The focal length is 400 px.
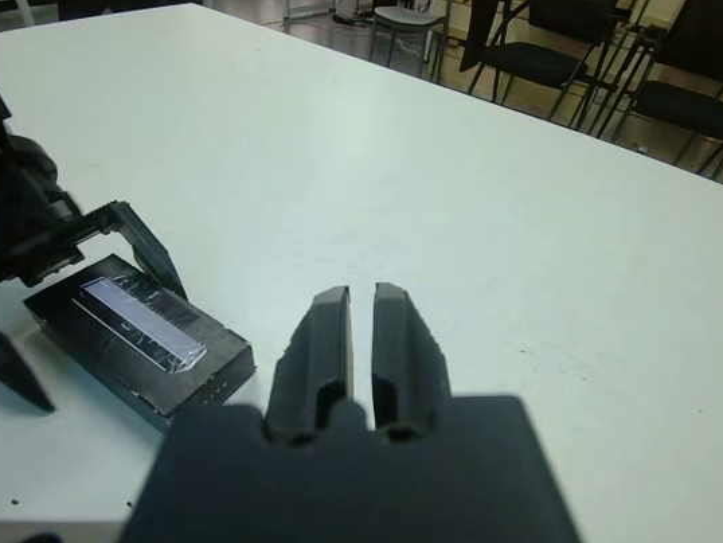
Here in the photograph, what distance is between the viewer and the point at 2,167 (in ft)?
0.668

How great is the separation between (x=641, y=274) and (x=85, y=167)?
1.606 ft

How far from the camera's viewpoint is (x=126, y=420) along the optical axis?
192mm

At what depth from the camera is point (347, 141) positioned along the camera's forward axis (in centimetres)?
46.5

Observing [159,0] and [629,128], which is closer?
[159,0]

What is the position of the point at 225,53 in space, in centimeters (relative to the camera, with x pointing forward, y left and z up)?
(65.7, 21.3, 34.0)

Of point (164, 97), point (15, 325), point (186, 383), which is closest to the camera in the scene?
point (186, 383)

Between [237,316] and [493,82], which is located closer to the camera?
[237,316]

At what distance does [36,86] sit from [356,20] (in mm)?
3658

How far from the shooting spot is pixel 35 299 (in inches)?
8.53

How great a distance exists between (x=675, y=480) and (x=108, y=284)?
1.071 feet

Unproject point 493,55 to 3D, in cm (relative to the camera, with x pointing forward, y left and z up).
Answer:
(218.8, -68.8, 111.6)

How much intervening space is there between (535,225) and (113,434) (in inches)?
14.04

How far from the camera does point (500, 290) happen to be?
295 mm

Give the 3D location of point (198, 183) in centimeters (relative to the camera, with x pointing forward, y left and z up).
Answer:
(36.3, 14.5, 7.8)

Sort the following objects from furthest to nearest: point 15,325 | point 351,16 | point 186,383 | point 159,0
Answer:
point 351,16
point 159,0
point 15,325
point 186,383

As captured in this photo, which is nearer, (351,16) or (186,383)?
(186,383)

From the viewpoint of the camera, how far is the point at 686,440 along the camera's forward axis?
21.5 cm

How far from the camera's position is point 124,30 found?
704 millimetres

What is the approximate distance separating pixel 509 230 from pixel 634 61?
7.700 ft

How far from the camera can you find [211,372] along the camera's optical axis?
190 mm

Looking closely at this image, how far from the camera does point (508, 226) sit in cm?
36.4

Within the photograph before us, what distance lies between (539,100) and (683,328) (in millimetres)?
2544
